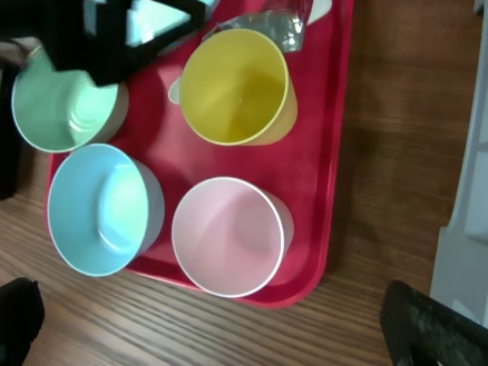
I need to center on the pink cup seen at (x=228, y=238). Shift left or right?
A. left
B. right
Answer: B.
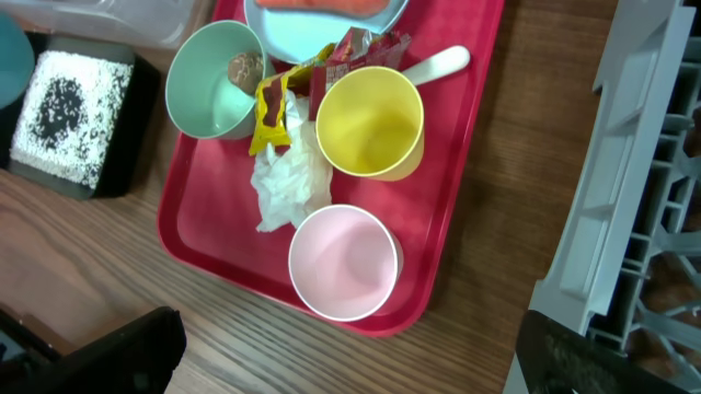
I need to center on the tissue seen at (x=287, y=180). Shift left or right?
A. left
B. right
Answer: A.
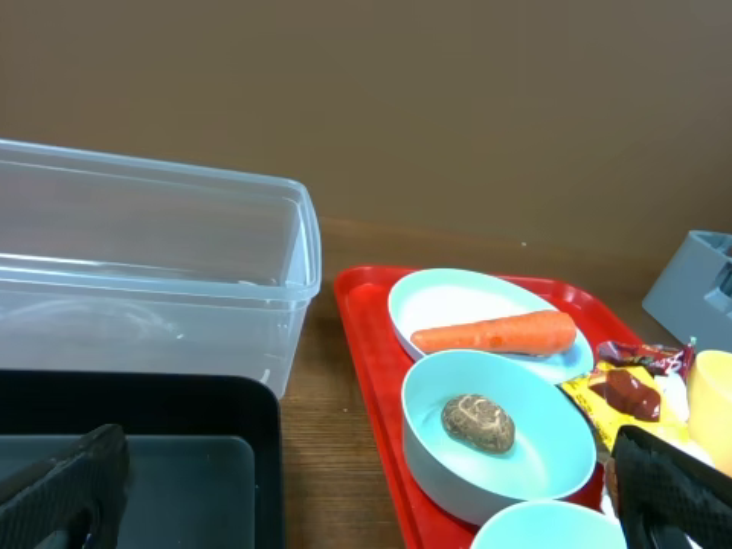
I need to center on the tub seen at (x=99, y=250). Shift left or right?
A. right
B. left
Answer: B.
